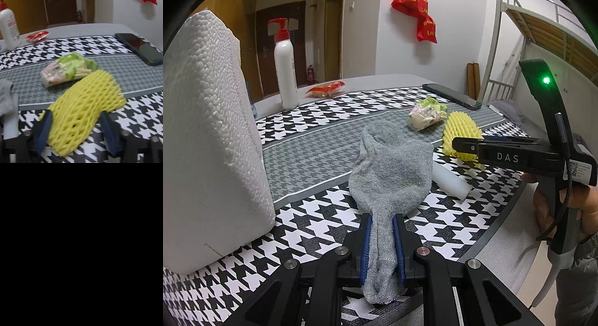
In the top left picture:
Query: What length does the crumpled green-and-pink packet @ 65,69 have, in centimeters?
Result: 8.7 cm
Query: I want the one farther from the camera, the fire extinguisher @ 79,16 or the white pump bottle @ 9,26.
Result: the fire extinguisher
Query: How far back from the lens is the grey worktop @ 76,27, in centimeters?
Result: 38.2 cm
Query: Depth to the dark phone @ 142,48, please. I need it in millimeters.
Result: 223 mm
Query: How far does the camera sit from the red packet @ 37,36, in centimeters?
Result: 29.7 cm
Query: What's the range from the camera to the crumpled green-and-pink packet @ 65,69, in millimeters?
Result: 152 mm
